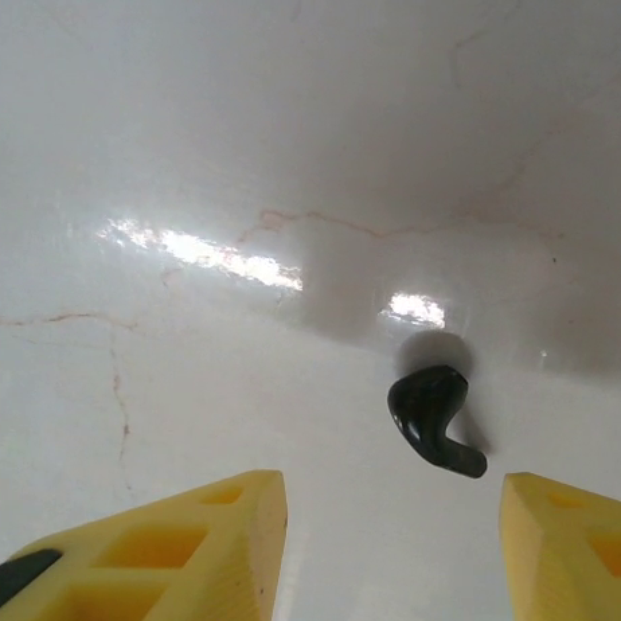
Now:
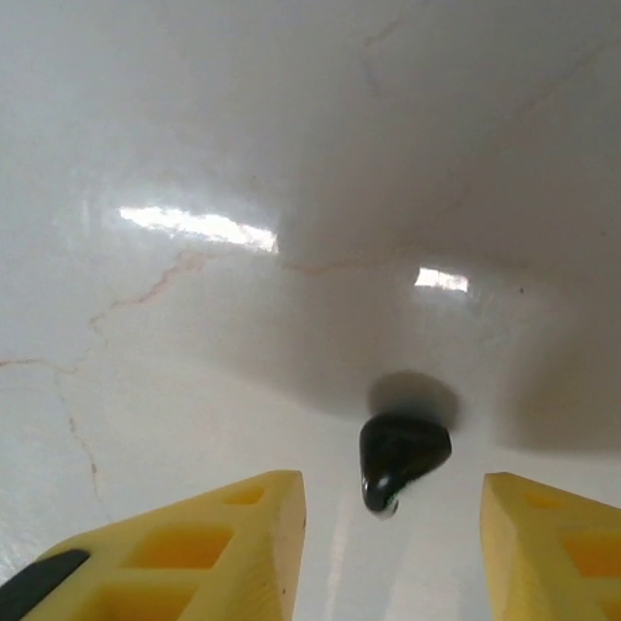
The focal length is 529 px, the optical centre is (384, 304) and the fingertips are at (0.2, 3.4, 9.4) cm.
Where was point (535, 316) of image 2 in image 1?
[558, 283]
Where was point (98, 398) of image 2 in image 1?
[150, 354]
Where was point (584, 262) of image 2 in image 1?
[604, 237]
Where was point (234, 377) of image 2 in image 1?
[287, 334]
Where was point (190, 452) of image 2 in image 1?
[227, 413]
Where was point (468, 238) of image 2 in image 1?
[512, 212]
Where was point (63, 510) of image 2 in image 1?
[82, 477]
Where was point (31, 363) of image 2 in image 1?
[91, 317]
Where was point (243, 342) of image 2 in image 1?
[303, 300]
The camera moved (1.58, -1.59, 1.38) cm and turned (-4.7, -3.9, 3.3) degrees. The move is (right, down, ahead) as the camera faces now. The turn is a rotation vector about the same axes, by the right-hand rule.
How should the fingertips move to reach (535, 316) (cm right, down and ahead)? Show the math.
Same point in image 1: (558, 283)
Lens distortion: small
Without the rotation = (558, 283) rotated by (4.7, 3.9, -3.3) degrees = (598, 227)
Parallax in y = 227 - 316 = -89 px
Pixels from centre = 227 - 304 = -77 px
Depth = (focal length × move down - pixels from centre × move ahead) / parallax = (529 × (-1.59) - (-77) × 1.38) / (-89) = (-841.11 - (-106.26)) / (-89) = -734.85 / (-89) = 8.3 cm
Right of the camera = (x - centre x) × depth / focal length = (535 - 384) × 8.3 / 529 = 2.4 cm
Down from the camera = (y - centre y) × depth / focal length = (316 - 304) × 8.3 / 529 = 0.2 cm
From the fingertips = (right, down, depth) - fingertips = (2.4, 0.2, 8.3) - (0.2, 3.4, 9.4) = (2.2, -3.2, -1.1) cm
Between the fingers? no
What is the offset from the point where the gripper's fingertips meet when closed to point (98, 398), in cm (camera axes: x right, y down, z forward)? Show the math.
Same point in image 1: (150, 354)
Lens distortion: small
Without the rotation = (150, 354) rotated by (4.7, 3.9, -3.3) degrees = (195, 322)
Parallax in x = 195 - 98 = 97 px
Pixels from centre = 195 - 384 = -189 px
Depth = (focal length × move right - pixels from centre × move ahead) / parallax = (529 × 1.58 - (-189) × 1.38) / 97 = (835.82 - (-260.82)) / 97 = 1096.64 / 97 = 11.3 cm
Right of the camera = (x - centre x) × depth / focal length = (98 - 384) × 11.3 / 529 = -6.1 cm
Down from the camera = (y - centre y) × depth / focal length = (398 - 304) × 11.3 / 529 = 2.0 cm
From the fingertips = (right, down, depth) - fingertips = (-6.1, 2.0, 11.3) - (0.2, 3.4, 9.4) = (-6.3, -1.4, 1.9) cm
Between the fingers? no
